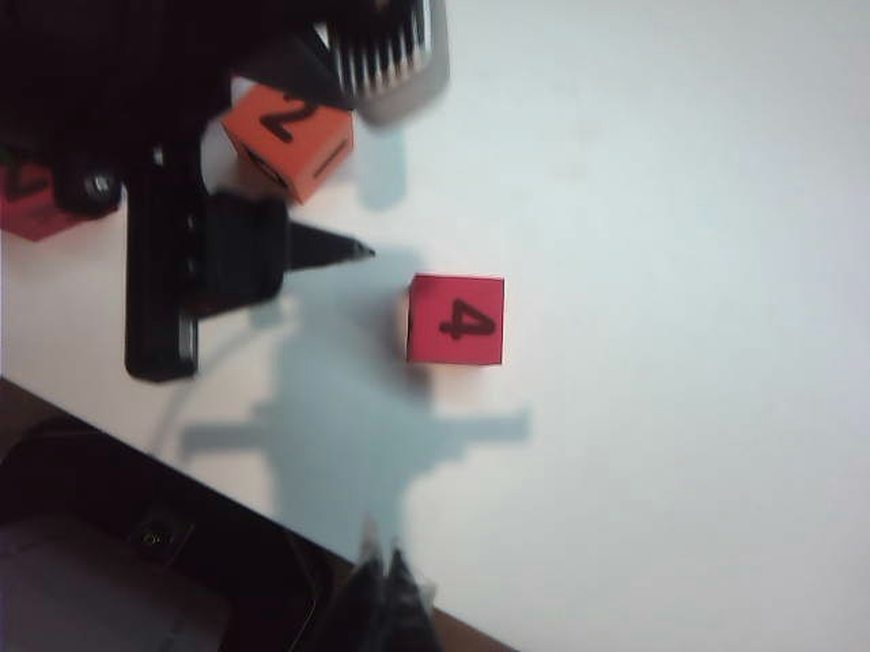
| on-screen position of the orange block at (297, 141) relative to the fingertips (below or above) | above |
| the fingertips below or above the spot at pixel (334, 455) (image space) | below |
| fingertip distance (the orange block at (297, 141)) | 11 inches |
